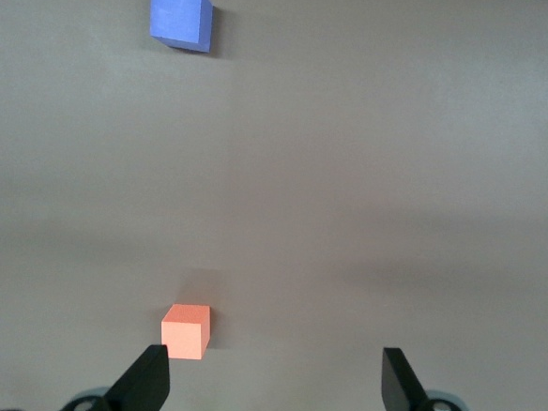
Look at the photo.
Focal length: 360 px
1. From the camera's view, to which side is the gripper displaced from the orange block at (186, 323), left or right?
Right
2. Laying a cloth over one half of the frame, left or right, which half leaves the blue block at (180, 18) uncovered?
Right
